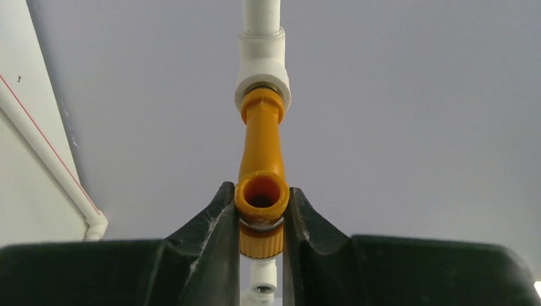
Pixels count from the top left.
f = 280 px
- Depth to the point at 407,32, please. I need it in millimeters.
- Somewhere near 512 mm.
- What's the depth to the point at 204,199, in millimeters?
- The camera is 635 mm from the point at 204,199.
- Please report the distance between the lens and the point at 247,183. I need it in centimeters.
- I'd say 11.0 cm.
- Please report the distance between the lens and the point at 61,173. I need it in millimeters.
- 496 mm, roughly.
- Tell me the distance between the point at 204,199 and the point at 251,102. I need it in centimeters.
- Looks like 52.0 cm.
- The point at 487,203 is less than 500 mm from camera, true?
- No.
